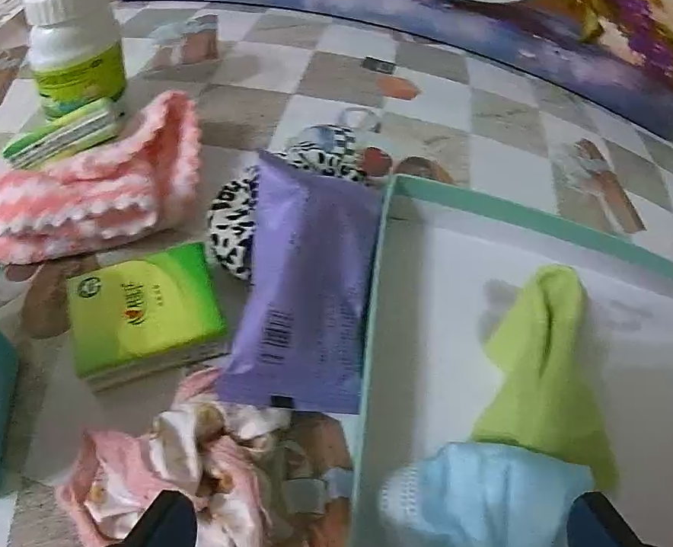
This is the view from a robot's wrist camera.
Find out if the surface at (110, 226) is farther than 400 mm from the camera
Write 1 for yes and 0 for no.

0

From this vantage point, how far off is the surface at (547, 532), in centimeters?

Maybe 13.2 cm.

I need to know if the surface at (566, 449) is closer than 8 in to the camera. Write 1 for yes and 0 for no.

1

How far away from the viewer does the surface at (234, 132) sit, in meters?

Maybe 0.278 m.

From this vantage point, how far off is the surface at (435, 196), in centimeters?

The depth is 23.2 cm.

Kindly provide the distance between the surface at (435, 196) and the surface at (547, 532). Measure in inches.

6.5 in or so.

